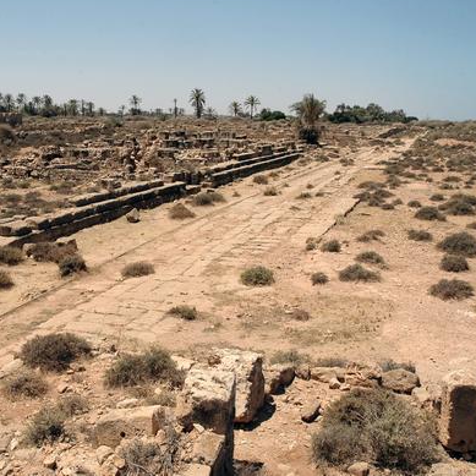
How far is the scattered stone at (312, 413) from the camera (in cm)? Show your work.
Endpoints: (320, 401), (302, 421)
Physical span ≈ 29.9 cm
Span in pixels = √((320 − 302)² + (421 − 401)²) = 27 px
Focal length ≈ 530 px
Distance from the camera = focal length × physical span ÷ span in pixels = 530 × 29.9 ÷ 27 = 586.9 cm
